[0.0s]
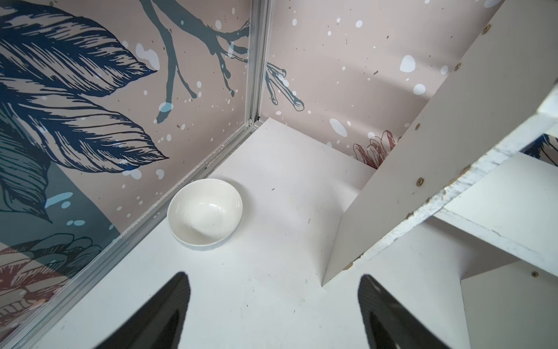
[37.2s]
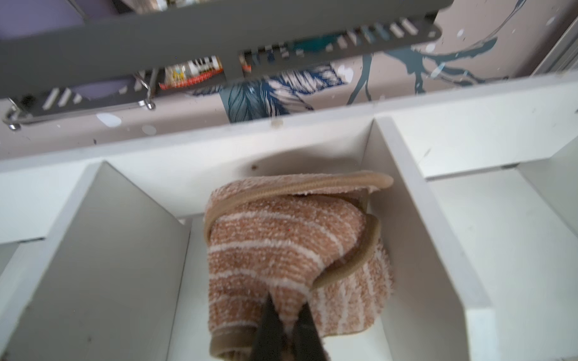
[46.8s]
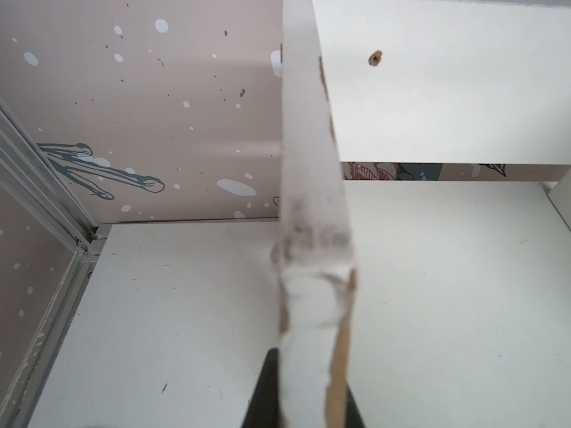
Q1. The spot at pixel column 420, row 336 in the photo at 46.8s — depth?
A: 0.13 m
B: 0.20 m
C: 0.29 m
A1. A

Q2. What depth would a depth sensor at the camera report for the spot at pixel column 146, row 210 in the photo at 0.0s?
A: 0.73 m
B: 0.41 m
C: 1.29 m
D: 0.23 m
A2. B

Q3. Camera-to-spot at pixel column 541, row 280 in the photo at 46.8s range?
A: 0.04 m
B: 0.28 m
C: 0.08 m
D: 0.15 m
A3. D

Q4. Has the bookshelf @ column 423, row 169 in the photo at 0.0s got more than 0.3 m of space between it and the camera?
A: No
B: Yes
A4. A

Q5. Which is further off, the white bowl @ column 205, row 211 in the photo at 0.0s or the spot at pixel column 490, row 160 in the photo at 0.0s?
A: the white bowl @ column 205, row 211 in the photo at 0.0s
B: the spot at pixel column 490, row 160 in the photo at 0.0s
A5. A

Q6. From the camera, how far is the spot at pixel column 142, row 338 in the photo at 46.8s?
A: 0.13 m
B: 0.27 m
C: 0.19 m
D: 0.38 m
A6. D

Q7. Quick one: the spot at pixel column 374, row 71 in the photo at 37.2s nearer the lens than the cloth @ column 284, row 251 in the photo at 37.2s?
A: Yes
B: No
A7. B

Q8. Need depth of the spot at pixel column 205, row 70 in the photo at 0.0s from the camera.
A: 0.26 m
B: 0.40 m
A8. B

